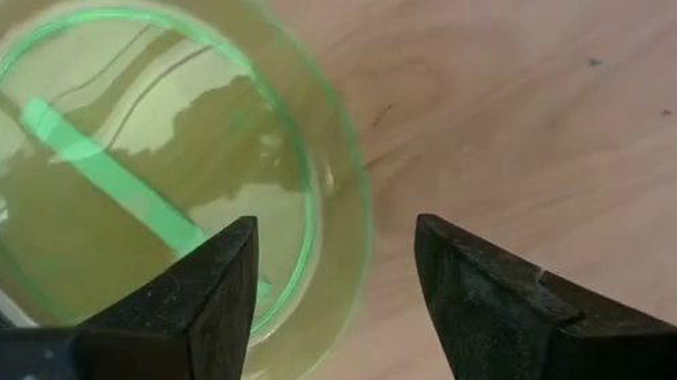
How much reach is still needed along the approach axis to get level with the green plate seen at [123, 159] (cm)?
3.9 cm
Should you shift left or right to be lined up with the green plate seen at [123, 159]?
left
